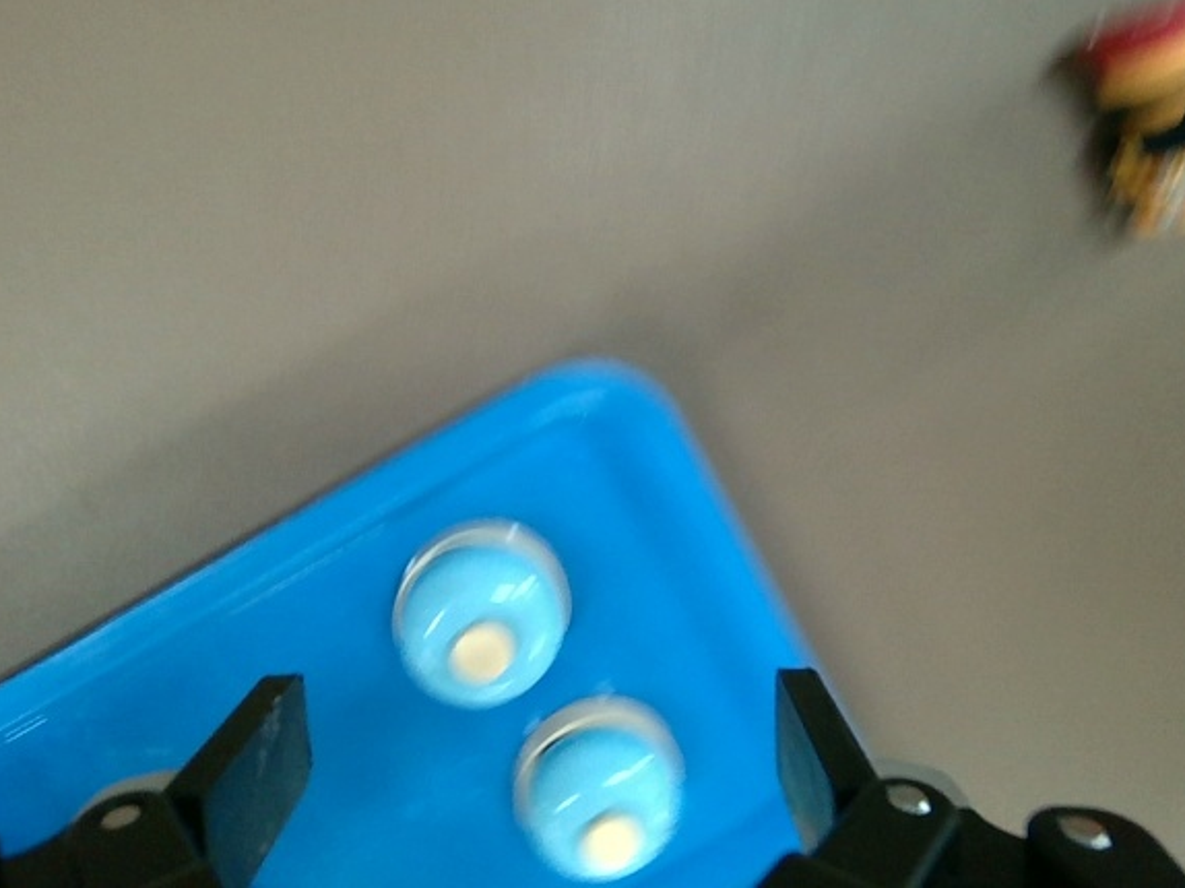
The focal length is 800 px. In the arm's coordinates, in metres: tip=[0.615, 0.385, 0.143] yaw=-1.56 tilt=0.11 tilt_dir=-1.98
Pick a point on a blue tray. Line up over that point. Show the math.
Blue tray: at (581, 455)
Going straight down, the gripper lands at: (524, 494)
Gap right in the image ≈ 0.021 m
Gap up in the image ≈ 0.015 m
Image right, in the arm's axes = (cos(yaw), sin(yaw)) = (cos(-1.56), sin(-1.56)) = (0.011, -1.000)
Image up, in the arm's axes = (-sin(yaw), cos(yaw)) = (1.000, 0.011)
Move = gap right * image right + gap up * image up = 0.021 * (0.011, -1.000) + 0.015 * (1.000, 0.011) = (0.015, -0.021) m
Goal = tip + move = (0.615, 0.385) + (0.015, -0.021) = (0.630, 0.364) m
Length of the move = sqrt(0.015^2 + (-0.021)^2) = 0.026 m
Lined up before moving (within 0.02 m)? 0.026 >= 0.02, so no
